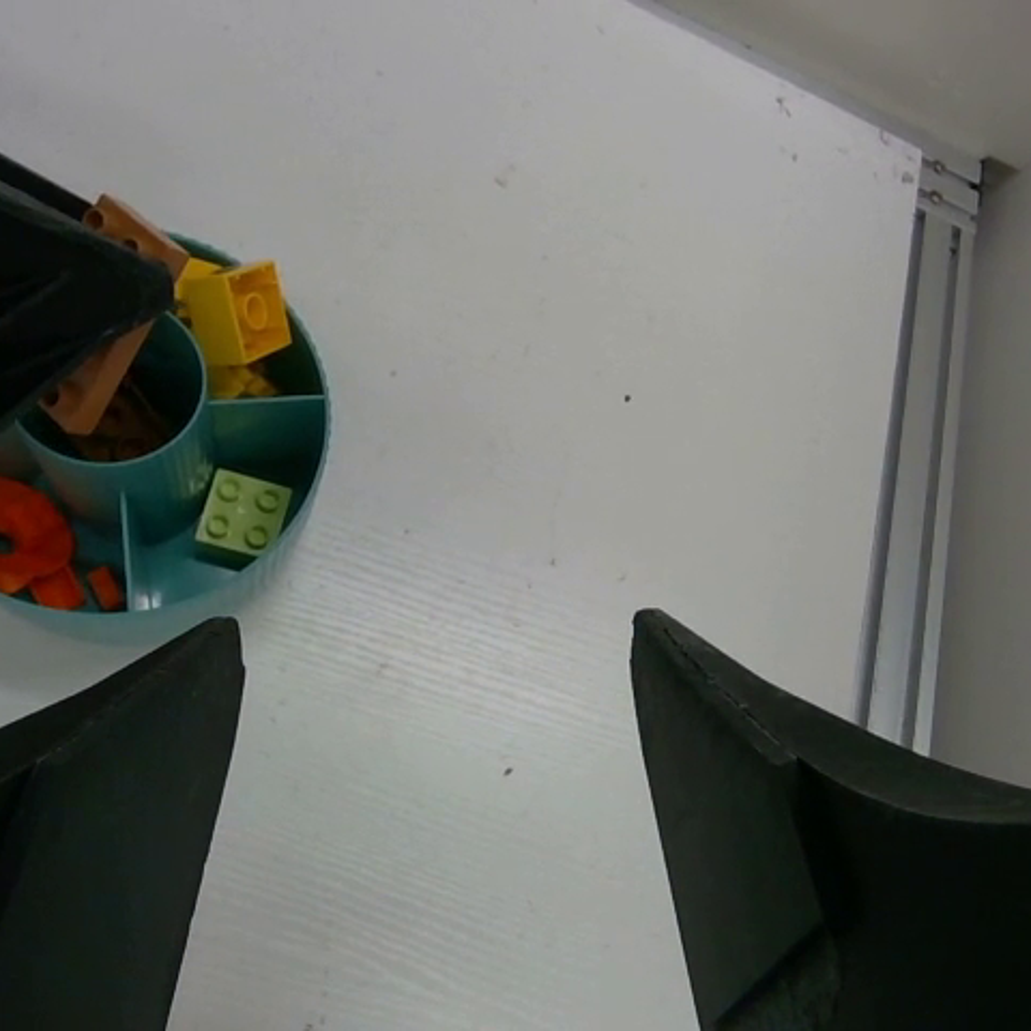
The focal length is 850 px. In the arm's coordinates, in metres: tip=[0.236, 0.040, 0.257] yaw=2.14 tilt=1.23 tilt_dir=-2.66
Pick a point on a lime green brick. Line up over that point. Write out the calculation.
Lime green brick: at (243, 510)
Spot straight below the gripper: (316, 750)
Offset right in the picture: about -0.039 m
Offset up in the picture: about 0.088 m
Picture right, in the arm's axes = (cos(yaw), sin(yaw)) = (cos(2.14), sin(2.14)) = (-0.539, 0.842)
Picture up, in the arm's axes = (-sin(yaw), cos(yaw)) = (-0.842, -0.539)
Move = offset right * picture right + offset up * picture up = -0.039 * (-0.539, 0.842) + 0.088 * (-0.842, -0.539) = (-0.053, -0.080) m
Goal = tip + move = (0.236, 0.040) + (-0.053, -0.080) = (0.183, -0.040) m
Distance to move = sqrt((-0.053)^2 + (-0.080)^2) = 0.096 m
Lined up to begin with (within 0.02 m)? 0.096 >= 0.02, so no
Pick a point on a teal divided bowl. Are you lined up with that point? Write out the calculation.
Teal divided bowl: at (134, 510)
Spot straight below the gripper: (316, 750)
Offset right in the picture: about -0.075 m
Offset up in the picture: about 0.073 m
Picture right, in the arm's axes = (cos(yaw), sin(yaw)) = (cos(2.14), sin(2.14)) = (-0.539, 0.842)
Picture up, in the arm's axes = (-sin(yaw), cos(yaw)) = (-0.842, -0.539)
Move = offset right * picture right + offset up * picture up = -0.075 * (-0.539, 0.842) + 0.073 * (-0.842, -0.539) = (-0.021, -0.102) m
Goal = tip + move = (0.236, 0.040) + (-0.021, -0.102) = (0.215, -0.062) m
Distance to move = sqrt((-0.021)^2 + (-0.102)^2) = 0.104 m
Lined up (within 0.02 m)? 0.104 >= 0.02, so no
